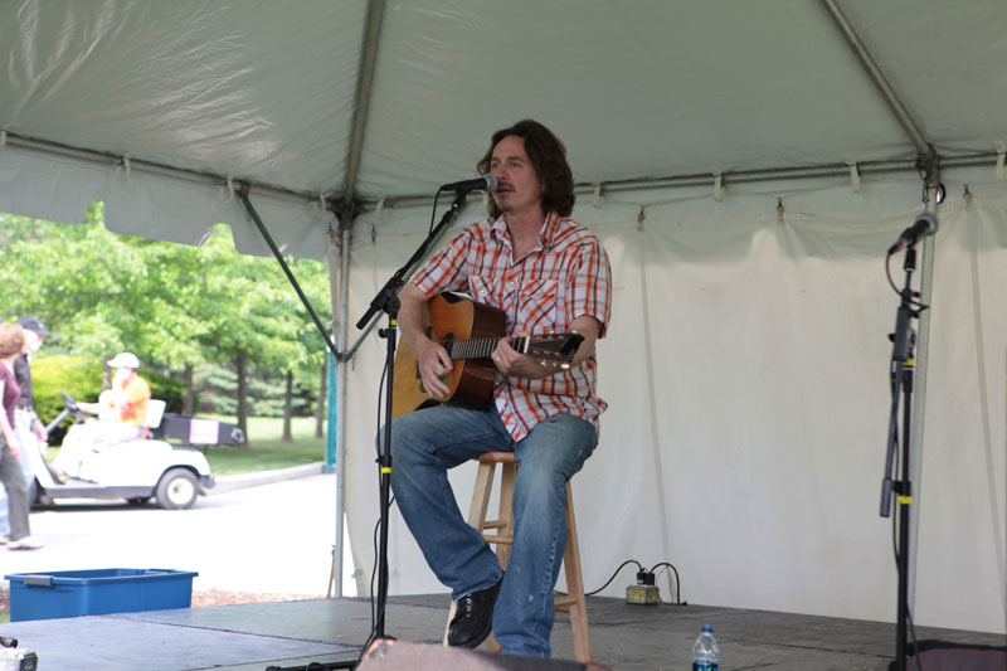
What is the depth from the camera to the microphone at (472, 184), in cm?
312.3
